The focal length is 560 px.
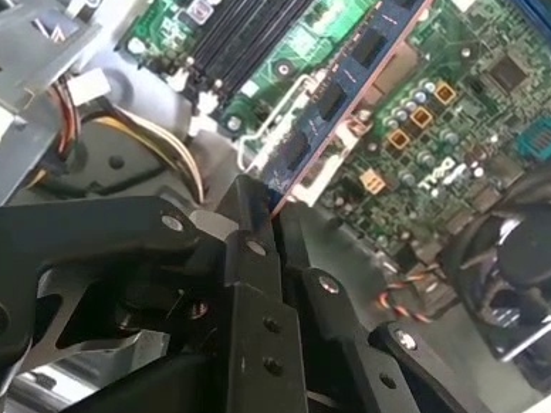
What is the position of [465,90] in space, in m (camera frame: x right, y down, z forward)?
(0.112, -0.069, 0.345)

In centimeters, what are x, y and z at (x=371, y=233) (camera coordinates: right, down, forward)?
(6.4, 1.9, 38.5)

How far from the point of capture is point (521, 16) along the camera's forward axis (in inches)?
12.90

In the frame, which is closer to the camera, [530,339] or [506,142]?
[530,339]

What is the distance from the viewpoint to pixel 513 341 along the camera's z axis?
258 millimetres

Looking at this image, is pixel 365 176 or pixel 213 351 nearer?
pixel 213 351

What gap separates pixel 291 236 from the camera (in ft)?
0.45

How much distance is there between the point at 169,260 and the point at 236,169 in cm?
23.4

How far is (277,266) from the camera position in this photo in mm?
117

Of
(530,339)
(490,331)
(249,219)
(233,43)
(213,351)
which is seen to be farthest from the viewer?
(233,43)

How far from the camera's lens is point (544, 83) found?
34.7 cm

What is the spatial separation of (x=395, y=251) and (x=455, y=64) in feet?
0.42

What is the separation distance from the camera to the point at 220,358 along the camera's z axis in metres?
0.08

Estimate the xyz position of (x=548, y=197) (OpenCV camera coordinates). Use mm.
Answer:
(140, -4, 298)

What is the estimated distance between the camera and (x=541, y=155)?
34.0 cm

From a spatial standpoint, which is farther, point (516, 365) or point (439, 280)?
point (439, 280)

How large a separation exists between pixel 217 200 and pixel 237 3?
109mm

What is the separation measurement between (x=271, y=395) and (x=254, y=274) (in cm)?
3.6

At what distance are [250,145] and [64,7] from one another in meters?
0.13

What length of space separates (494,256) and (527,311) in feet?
0.14

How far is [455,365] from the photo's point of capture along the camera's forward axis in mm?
308

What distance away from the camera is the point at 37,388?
0.750ft

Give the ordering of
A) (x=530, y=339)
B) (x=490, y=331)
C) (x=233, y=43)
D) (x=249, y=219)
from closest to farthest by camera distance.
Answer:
(x=249, y=219) < (x=530, y=339) < (x=490, y=331) < (x=233, y=43)
